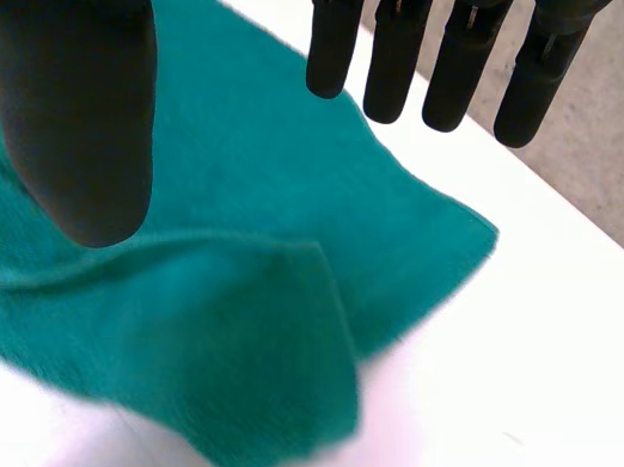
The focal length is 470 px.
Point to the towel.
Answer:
(226,330)

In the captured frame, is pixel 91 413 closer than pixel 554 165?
Yes

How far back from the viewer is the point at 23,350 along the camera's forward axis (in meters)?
0.199

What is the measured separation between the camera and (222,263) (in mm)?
252

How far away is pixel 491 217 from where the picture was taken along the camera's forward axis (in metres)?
0.435

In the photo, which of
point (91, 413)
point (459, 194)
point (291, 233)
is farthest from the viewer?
point (459, 194)

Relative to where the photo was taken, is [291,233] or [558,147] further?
[558,147]

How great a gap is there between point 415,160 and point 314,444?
0.295 m

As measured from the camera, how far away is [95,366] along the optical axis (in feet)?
0.672

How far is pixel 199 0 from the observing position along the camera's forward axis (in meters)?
0.443

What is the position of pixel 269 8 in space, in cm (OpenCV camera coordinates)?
(-4.9, -25.9, 53.4)

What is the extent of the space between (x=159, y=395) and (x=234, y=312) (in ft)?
0.172

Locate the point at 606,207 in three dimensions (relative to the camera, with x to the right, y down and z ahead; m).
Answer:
(0.351, -0.031, 0.544)

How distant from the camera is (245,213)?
11.58 inches

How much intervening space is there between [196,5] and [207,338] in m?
0.340

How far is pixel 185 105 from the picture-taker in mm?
338

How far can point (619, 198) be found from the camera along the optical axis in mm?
531

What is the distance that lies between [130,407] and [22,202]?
11.4cm
